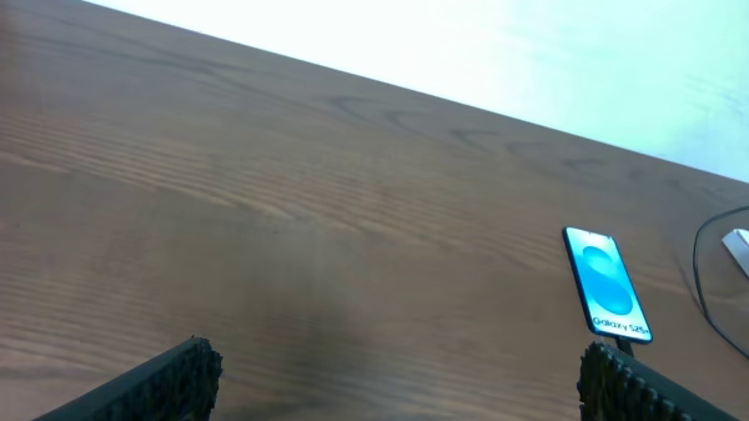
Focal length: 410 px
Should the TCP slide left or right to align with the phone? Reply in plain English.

In the photo, the phone is found to the right of the gripper.

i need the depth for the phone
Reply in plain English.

From the viewpoint of this photo, the phone is 0.46 m away.

